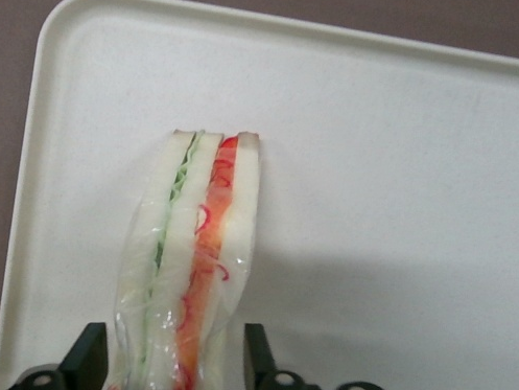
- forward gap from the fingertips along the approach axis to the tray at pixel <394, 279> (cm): 5.9
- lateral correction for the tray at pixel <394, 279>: right
